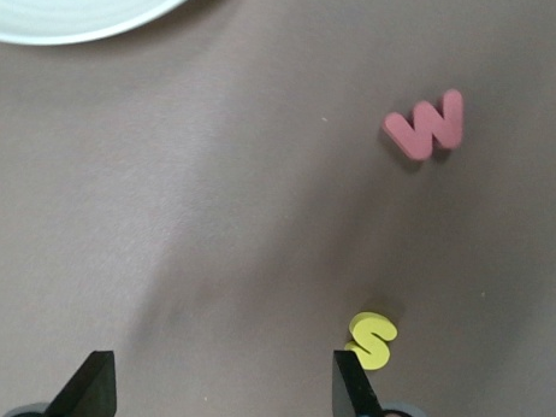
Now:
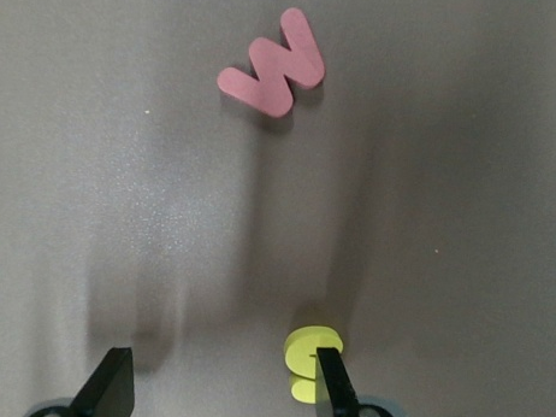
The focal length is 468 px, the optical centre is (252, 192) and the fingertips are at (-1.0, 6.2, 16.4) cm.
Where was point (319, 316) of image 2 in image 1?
[382, 307]
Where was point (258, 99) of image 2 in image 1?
[408, 142]
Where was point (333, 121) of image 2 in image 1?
[449, 177]
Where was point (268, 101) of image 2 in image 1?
[414, 147]
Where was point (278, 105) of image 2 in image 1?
[420, 152]
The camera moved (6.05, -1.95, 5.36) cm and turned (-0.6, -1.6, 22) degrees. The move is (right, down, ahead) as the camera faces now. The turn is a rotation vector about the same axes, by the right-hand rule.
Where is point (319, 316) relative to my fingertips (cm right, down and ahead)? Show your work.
Same point in image 1: (382, 307)
Lens distortion: small
Without the rotation = (382, 307) rotated by (0.6, 1.6, -22) degrees = (429, 243)
Shift in x = 429 - 319 = 110 px
Pixels from centre = 429 - 252 = 177 px
Depth = (focal length * move right - pixels from centre * move ahead) / shift = (468 * 6.05 - 177 * 5.36) / 110 = (2831.4 - 948.72) / 110 = 1882.68 / 110 = 17.1 cm
Right of the camera = (x - centre x) * depth / focal length = (319 - 252) * 17.1 / 468 = 2.4 cm
Down from the camera = (y - centre y) * depth / focal length = (316 - 192) * 17.1 / 468 = 4.5 cm
Offset = (right, down, depth) - fingertips = (2.4, 4.5, 17.1) - (-1.0, 6.2, 16.4) = (3.4, -1.7, 0.7) cm
Between the fingers? maybe
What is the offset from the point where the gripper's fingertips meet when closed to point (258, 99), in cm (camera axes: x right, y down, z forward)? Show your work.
Same point in image 1: (408, 142)
Lens distortion: small
Without the rotation = (408, 142) rotated by (0.6, 1.6, -22) degrees = (391, 79)
Shift in x = 391 - 258 = 133 px
Pixels from centre = 391 - 252 = 139 px
Depth = (focal length * move right - pixels from centre * move ahead) / shift = (468 * 6.05 - 139 * 5.36) / 133 = (2831.4 - 745.04) / 133 = 2086.36 / 133 = 15.7 cm
Right of the camera = (x - centre x) * depth / focal length = (258 - 252) * 15.7 / 468 = 0.2 cm
Down from the camera = (y - centre y) * depth / focal length = (99 - 192) * 15.7 / 468 = -3.1 cm
Offset = (right, down, depth) - fingertips = (0.2, -3.1, 15.7) - (-1.0, 6.2, 16.4) = (1.2, -9.3, -0.7) cm
Between the fingers? no
